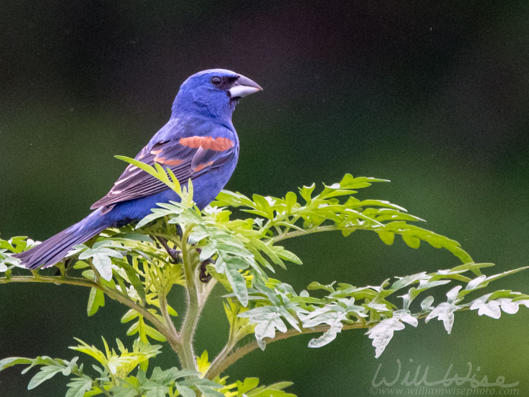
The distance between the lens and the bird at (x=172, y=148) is 20.3 inches.
